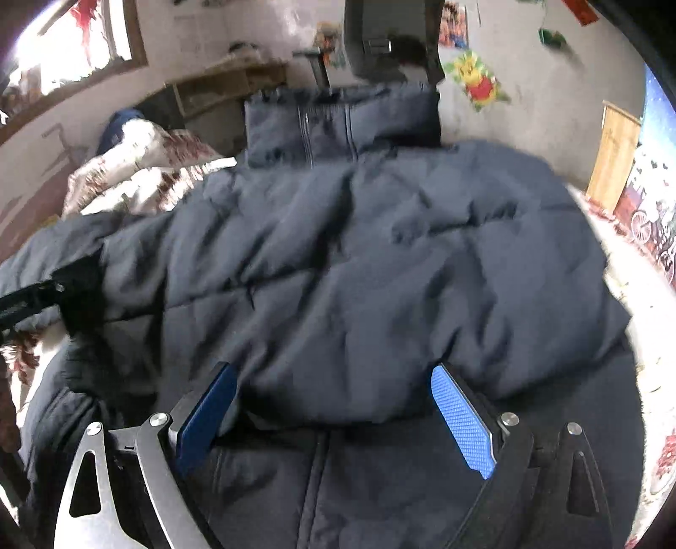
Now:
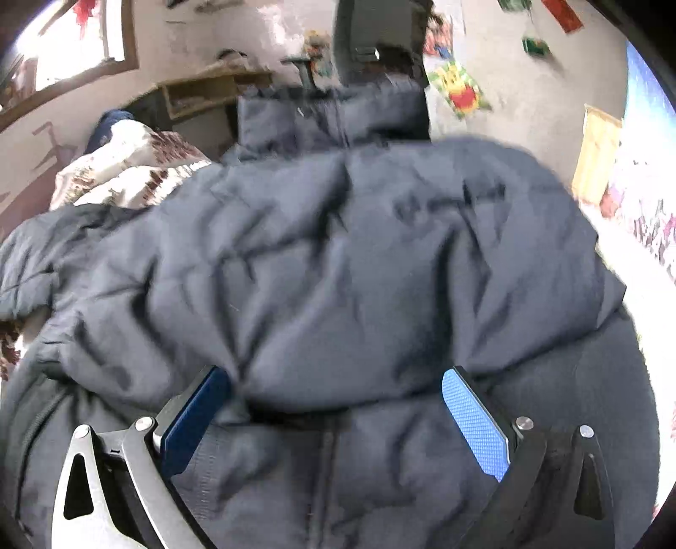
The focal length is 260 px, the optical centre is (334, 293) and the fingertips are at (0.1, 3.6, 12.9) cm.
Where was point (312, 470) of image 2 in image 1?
[304, 482]
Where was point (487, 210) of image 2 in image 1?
[493, 233]
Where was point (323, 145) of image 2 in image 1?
[331, 152]
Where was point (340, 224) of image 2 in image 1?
[340, 247]
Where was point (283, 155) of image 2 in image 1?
[290, 162]
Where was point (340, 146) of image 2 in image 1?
[348, 153]
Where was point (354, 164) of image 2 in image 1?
[357, 179]
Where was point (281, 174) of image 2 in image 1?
[285, 188]
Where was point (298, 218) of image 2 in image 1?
[297, 244]
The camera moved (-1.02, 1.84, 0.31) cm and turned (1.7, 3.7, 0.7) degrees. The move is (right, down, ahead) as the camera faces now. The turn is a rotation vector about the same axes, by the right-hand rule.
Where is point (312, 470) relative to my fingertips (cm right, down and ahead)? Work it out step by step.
Match in image 1: (304, 482)
Lens distortion: too large to triangulate
Depth by eye ≈ 9.0 cm
Right of the camera ≈ -0.9 cm
Down from the camera ≈ 7.5 cm
From the fingertips = (right, down, depth) − fingertips = (-0.9, 7.5, 9.0) − (0.1, 3.6, 12.9) = (-1.0, 3.9, -3.9) cm
Would the fingertips close on that exact spot? no
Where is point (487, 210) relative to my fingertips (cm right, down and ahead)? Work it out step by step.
Match in image 1: (493, 233)
Lens distortion: too large to triangulate
Depth by eye ≈ 14.4 cm
Right of the camera ≈ 10.1 cm
Down from the camera ≈ -5.5 cm
From the fingertips = (right, down, depth) − fingertips = (10.1, -5.5, 14.4) − (0.1, 3.6, 12.9) = (10.0, -9.1, 1.5) cm
Would the fingertips close on that exact spot? no
